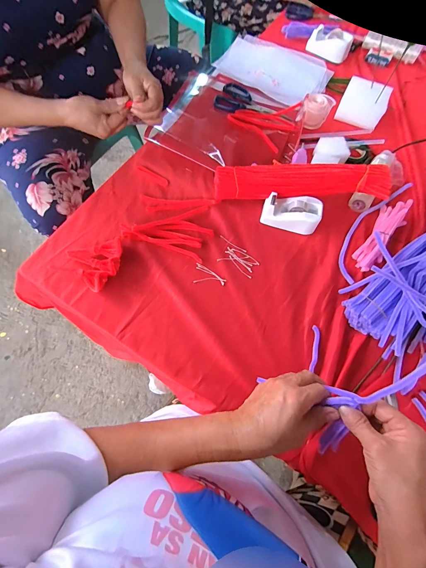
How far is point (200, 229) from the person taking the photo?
534 mm

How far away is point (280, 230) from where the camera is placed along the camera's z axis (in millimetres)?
530

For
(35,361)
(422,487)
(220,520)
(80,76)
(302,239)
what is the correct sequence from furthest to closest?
(35,361) > (80,76) > (302,239) > (422,487) > (220,520)

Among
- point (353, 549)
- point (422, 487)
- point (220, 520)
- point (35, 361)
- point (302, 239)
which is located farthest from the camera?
point (35, 361)

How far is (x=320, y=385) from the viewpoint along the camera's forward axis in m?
0.329

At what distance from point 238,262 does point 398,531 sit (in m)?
0.387

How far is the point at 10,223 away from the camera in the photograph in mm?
1182

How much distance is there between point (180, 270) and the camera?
50.3 centimetres

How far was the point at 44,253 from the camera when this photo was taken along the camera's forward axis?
1.682 ft

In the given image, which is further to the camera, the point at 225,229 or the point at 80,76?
the point at 80,76

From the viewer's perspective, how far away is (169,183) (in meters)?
0.573

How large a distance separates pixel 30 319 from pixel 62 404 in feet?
1.106

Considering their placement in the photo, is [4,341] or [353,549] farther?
[4,341]

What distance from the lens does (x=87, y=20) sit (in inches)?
22.93

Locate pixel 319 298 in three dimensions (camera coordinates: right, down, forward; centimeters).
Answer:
(18.3, 2.5, 48.4)

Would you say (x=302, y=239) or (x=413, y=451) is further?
(x=302, y=239)

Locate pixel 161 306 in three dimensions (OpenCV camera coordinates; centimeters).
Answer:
(-8.6, 3.8, 47.6)

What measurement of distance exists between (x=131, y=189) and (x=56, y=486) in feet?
1.609

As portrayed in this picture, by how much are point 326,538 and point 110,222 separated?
59.1 cm

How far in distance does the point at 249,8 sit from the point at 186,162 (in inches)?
30.43

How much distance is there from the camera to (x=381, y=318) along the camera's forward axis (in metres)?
0.449

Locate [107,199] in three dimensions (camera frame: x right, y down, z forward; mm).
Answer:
(-208, -167, 558)

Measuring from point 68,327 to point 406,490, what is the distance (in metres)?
1.046
